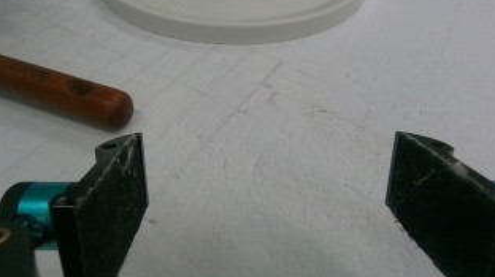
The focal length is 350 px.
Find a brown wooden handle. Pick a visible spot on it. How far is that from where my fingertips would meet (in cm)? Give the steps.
Where the fingertips would meet: at (258, 167), depth ≈ 11.2 cm
Brown wooden handle: at (84, 100), depth ≈ 14.8 cm
Forward = object depth - fingertip depth = 14.8 - 11.2 = 3.6 cm
Right of the fingertips ≈ -7.2 cm
Down from the fingertips ≈ -2.6 cm
Total distance = sqrt(forward^2 + right^2 + down^2) = sqrt(3.6^2 + (-7.2)^2 + (-2.6)^2) = 8.5 cm
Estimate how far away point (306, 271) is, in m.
0.12
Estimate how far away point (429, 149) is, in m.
0.08
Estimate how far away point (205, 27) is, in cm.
19.8
